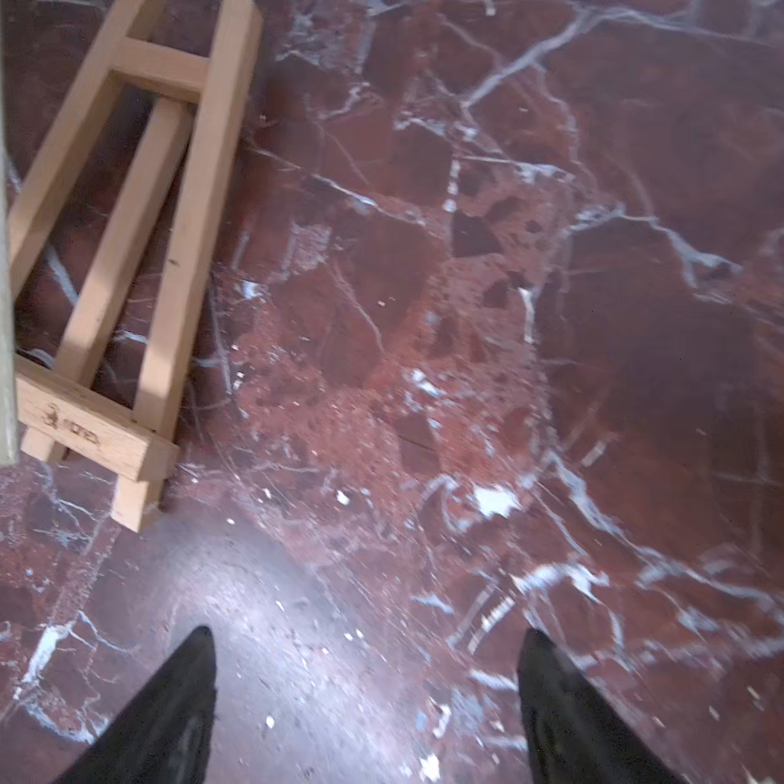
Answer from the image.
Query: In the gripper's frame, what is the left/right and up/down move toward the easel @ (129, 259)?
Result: 14.2 centimeters to the left, then 3.8 centimeters up.
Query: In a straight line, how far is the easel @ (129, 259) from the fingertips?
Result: Around 25.5 centimeters.
